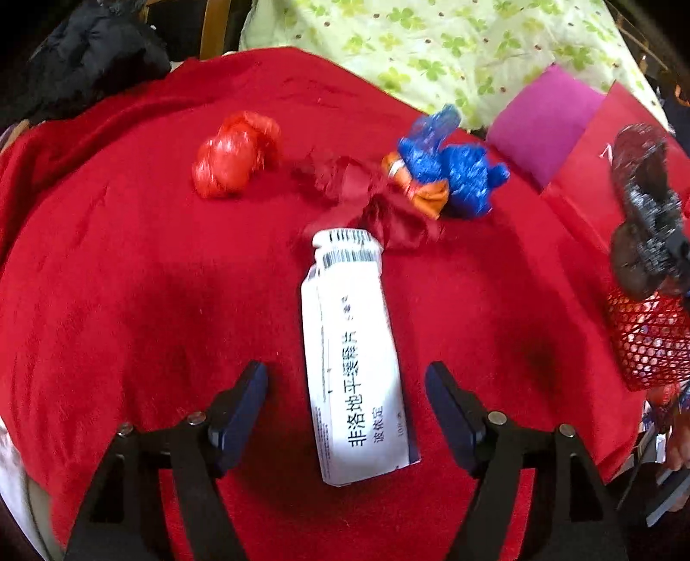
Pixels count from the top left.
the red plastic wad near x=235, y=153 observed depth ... 16 cm
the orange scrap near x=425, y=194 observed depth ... 20 cm
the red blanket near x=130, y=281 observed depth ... 13 cm
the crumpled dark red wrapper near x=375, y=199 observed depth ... 17 cm
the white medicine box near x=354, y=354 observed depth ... 11 cm
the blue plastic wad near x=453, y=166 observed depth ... 19 cm
